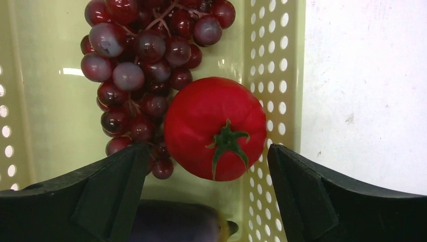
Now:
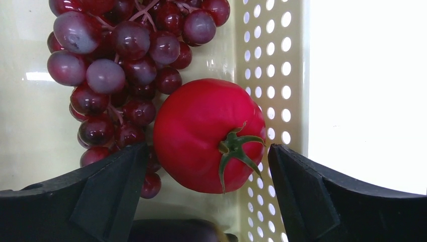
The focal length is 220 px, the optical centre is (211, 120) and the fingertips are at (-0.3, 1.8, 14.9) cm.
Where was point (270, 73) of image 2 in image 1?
[270, 69]
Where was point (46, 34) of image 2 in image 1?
[80, 37]
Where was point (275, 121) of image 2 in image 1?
[273, 114]
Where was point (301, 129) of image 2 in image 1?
[294, 121]
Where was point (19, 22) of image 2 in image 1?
[60, 25]
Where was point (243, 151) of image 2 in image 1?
[238, 145]
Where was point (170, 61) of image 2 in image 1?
[182, 63]
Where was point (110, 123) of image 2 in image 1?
[129, 115]
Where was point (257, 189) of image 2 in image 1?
[257, 179]
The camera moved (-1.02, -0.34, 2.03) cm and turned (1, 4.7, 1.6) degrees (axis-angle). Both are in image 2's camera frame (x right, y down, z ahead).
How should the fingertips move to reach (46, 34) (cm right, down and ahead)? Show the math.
In image 1: (80, 37)
Lens distortion: small
Corrected for the turn = (80, 37) rotated by (-1, -4.7, -1.6) degrees = (53, 41)
Disparity in x = 53 − 46 = 7 px, too small to triangulate
Depth by eye ≈ 15.1 cm
Right of the camera ≈ -11.6 cm
Down from the camera ≈ -6.0 cm
From the fingertips = (right, down, depth) − fingertips = (-11.6, -6.0, 15.1) − (-0.3, 1.8, 14.9) = (-11.3, -7.8, 0.2) cm
Between the fingers? no
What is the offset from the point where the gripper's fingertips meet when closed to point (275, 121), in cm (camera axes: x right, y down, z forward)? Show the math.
In image 1: (273, 114)
Lens distortion: small
Corrected for the turn = (273, 114) rotated by (-1, -4.7, -1.6) degrees = (254, 116)
Disparity in x = 254 − 275 = -21 px
Pixels from centre = 254 − 211 = 43 px
Depth = (focal length × move right − pixels from centre × move ahead) ÷ disparity = (220 × (-1.02) − 43 × 2.03) ÷ (-21) = (-224.4 − 87.29) ÷ (-21) = -311.69 ÷ (-21) = 14.8 cm
Right of the camera = (x − centre x) × depth ÷ focal length = (275 − 211) × 14.8 ÷ 220 = 4.3 cm
Down from the camera = (y − centre y) × depth ÷ focal length = (121 − 120) × 14.8 ÷ 220 = 0.1 cm
From the fingertips = (right, down, depth) − fingertips = (4.3, 0.1, 14.8) − (-0.3, 1.8, 14.9) = (4.6, -1.7, -0.1) cm
Between the fingers? maybe
